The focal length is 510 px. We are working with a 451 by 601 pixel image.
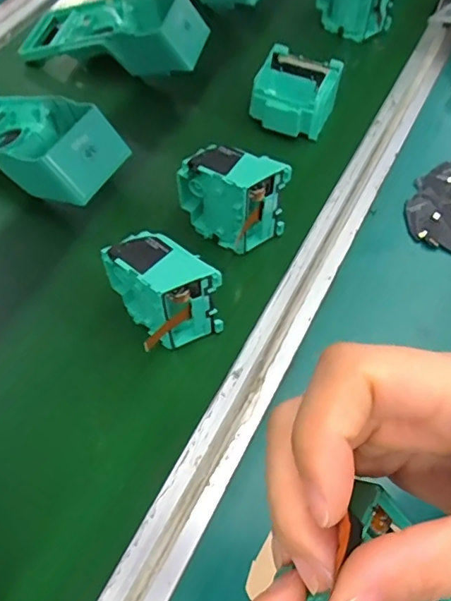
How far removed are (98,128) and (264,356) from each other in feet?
0.791

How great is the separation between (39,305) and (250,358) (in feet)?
0.582

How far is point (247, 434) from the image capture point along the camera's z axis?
0.349 metres

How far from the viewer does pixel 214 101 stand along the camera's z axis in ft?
1.873

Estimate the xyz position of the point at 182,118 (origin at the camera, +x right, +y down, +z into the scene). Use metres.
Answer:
(-0.042, -0.182, 0.565)

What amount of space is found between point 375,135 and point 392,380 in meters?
0.457

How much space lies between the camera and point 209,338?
0.399 m

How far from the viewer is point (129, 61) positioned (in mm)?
570

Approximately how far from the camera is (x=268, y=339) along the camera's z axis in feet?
1.287

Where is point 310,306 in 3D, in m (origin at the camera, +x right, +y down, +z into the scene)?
(0.069, 0.006, 0.412)

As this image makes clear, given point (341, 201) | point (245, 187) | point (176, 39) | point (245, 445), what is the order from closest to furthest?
1. point (245, 445)
2. point (245, 187)
3. point (341, 201)
4. point (176, 39)

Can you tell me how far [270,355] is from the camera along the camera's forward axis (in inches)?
15.11

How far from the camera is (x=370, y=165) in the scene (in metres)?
0.503

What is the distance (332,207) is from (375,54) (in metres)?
0.258

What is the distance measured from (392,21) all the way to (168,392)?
0.518 meters

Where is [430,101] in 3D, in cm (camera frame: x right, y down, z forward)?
(22.0, -20.8, 56.7)

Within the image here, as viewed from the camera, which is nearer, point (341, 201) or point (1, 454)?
point (1, 454)

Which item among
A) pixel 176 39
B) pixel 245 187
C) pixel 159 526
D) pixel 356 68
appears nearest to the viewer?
pixel 159 526

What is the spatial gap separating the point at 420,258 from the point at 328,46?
0.327 m

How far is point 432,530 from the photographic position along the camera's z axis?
0.122m

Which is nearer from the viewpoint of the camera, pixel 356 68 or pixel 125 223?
pixel 125 223

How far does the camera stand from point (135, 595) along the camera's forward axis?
0.289m

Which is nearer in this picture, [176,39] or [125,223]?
[125,223]
